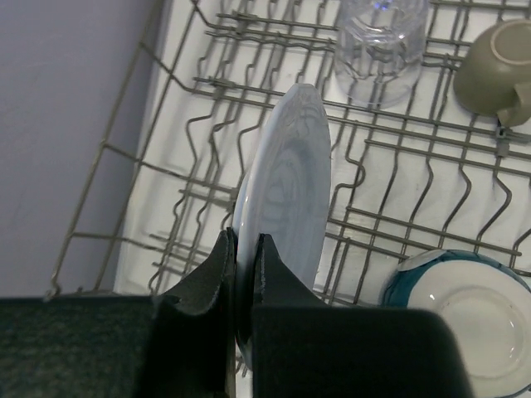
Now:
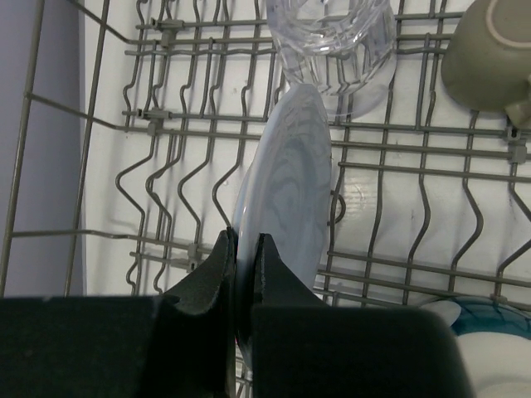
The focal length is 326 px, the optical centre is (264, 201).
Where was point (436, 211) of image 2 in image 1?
[436, 187]
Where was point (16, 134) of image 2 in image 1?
[105, 79]
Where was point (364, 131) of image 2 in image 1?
[388, 119]
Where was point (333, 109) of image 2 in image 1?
[367, 98]
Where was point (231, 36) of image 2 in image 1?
[294, 33]
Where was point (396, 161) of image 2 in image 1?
[410, 144]
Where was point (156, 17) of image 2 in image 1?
[236, 10]
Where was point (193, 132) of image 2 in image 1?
[250, 101]
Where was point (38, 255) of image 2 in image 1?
[100, 180]
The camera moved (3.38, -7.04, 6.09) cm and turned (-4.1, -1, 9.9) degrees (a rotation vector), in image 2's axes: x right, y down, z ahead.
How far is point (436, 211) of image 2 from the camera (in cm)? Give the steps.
In image 1: (436, 187)
Lens distortion: small
With the camera's turn undone = (436, 187) rotated by (4.1, 1, -9.9) degrees = (438, 133)
Parallax in y = 133 - 211 = -78 px
Pixels from centre = 133 - 201 = -68 px
Depth = (focal length * move down - pixels from centre * move ahead) / parallax = (326 * (-7.04) - (-68) * 6.09) / (-78) = (-2295.04 - (-414.12)) / (-78) = -1880.92 / (-78) = 24.1 cm
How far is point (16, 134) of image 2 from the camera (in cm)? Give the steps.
In image 1: (105, 79)
Lens distortion: small
With the camera's turn undone = (105, 79) rotated by (4.1, 1, -9.9) degrees = (87, 83)
Parallax in x = 87 - 16 = 71 px
Pixels from centre = 87 - 264 = -177 px
Depth = (focal length * move right - pixels from centre * move ahead) / parallax = (326 * 3.38 - (-177) * 6.09) / 71 = (1101.88 - (-1077.93)) / 71 = 2179.81 / 71 = 30.7 cm
